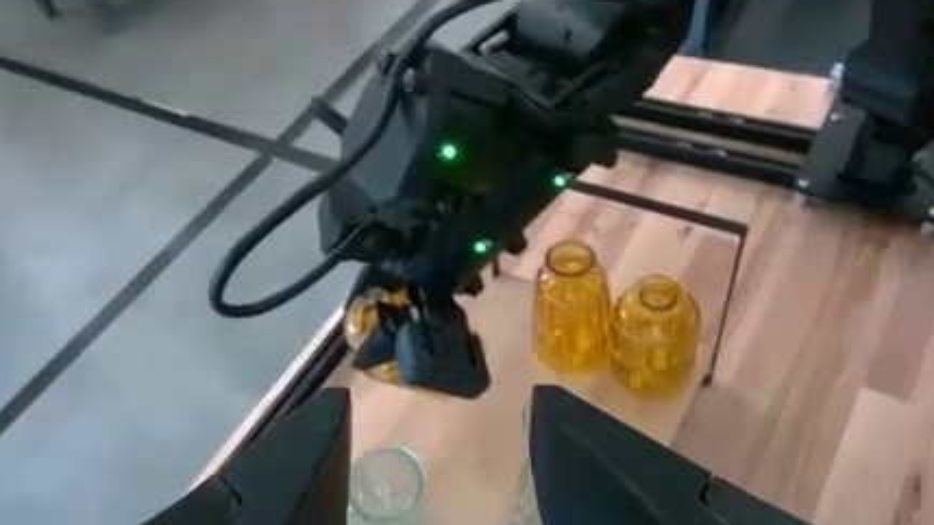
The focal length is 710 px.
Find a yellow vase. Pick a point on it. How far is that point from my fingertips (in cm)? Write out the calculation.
Where the fingertips would meet: at (450, 420), depth: about 11.0 cm
Yellow vase: at (571, 282), depth: about 50.5 cm
Forward = object depth - fingertip depth = 50.5 - 11.0 = 39.5 cm
Right of the fingertips: about 12.3 cm
Down from the fingertips: about -3.0 cm
Total distance = sqrt(forward^2 + right^2 + down^2) = sqrt(39.5^2 + 12.3^2 + (-3.0)^2) = 41.5 cm
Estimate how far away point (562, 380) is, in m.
0.570
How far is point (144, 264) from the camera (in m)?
2.191
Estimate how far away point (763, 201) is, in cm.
70.0
